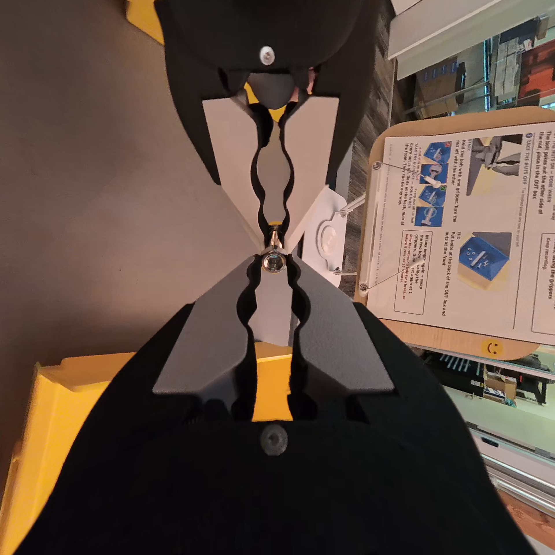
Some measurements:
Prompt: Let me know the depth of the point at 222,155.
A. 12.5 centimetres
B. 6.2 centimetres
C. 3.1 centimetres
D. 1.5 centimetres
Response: A

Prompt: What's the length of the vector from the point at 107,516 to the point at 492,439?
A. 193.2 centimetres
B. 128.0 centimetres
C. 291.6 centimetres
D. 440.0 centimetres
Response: D

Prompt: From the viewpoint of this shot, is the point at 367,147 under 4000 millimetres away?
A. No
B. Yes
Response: B

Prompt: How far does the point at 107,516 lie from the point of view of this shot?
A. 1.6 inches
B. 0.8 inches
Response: A

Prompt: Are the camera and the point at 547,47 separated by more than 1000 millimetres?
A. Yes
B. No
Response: A

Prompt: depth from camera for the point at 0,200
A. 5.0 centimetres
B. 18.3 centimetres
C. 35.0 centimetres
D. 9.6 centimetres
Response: B

